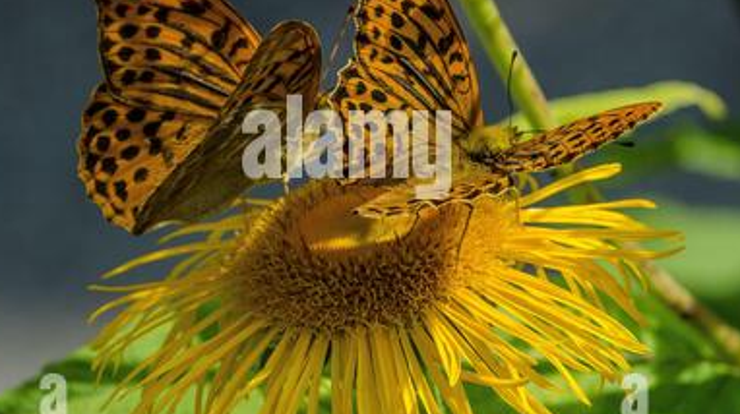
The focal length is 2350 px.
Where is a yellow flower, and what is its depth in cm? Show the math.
Location: (382, 310)
Endpoints: (97, 345), (667, 252)
Size in pixels = √((667 − 97)² + (345 − 252)²) = 578 px
True size ≈ 8.7 cm
Depth = focal length × true size / size in pixels = 2350 × 8.7 / 578 = 35.4 cm
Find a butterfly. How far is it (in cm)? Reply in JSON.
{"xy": [440, 80], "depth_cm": 34.6}
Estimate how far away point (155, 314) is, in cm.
37.3
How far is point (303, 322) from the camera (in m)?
0.358
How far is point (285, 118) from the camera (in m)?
0.345
